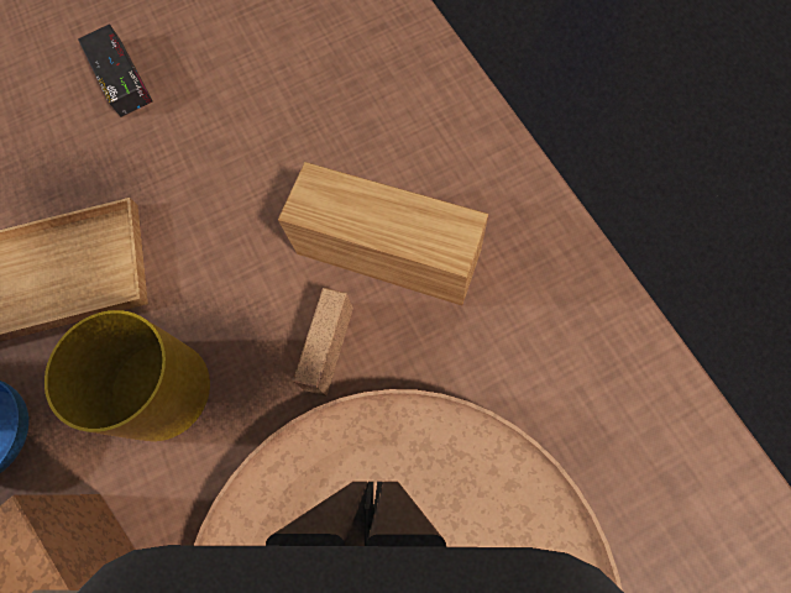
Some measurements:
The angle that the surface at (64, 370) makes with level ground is 90 deg.
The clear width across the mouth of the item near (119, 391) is 54 millimetres.
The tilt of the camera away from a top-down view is 20 deg.
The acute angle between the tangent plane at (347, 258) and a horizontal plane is 90 deg.
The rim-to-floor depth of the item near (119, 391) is 54 millimetres.
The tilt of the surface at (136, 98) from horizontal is 89 deg.
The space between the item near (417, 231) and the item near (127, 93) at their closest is 142 millimetres.
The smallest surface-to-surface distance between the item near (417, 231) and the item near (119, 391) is 79 millimetres.
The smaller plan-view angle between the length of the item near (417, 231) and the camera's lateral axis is 20 deg.
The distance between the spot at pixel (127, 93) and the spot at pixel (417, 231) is 223 millimetres.
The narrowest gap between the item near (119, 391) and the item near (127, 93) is 162 millimetres.
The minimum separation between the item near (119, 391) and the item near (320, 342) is 52 millimetres.
